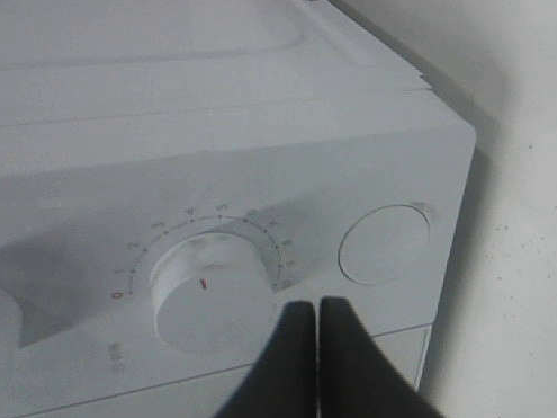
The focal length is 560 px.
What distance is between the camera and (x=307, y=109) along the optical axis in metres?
0.18

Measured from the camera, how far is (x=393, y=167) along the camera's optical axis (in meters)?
0.18

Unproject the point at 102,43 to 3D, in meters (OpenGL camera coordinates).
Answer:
(-0.068, 0.064, -0.223)

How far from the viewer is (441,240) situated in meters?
0.20

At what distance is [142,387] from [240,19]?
0.526ft

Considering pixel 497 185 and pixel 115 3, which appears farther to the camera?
pixel 115 3

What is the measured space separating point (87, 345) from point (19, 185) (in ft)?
0.19

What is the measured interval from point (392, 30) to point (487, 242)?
11.3 centimetres

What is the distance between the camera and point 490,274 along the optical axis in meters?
0.21

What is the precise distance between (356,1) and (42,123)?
0.19 m

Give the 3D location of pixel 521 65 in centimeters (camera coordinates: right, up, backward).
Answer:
(8.0, 4.7, -18.1)

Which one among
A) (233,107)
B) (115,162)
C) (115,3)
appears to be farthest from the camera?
(115,3)

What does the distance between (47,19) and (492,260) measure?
206 millimetres

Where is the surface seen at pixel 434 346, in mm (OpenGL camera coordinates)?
(72, -63, -258)

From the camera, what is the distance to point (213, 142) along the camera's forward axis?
0.16 m

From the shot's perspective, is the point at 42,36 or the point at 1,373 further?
the point at 42,36

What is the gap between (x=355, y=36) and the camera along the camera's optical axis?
24.3cm

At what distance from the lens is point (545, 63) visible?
0.560ft

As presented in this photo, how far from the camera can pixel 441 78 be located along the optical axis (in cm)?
22.7

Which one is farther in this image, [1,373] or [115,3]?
[115,3]

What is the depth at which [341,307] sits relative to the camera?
0.11 metres

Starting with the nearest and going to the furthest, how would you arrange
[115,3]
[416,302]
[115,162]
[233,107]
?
[115,162]
[233,107]
[416,302]
[115,3]
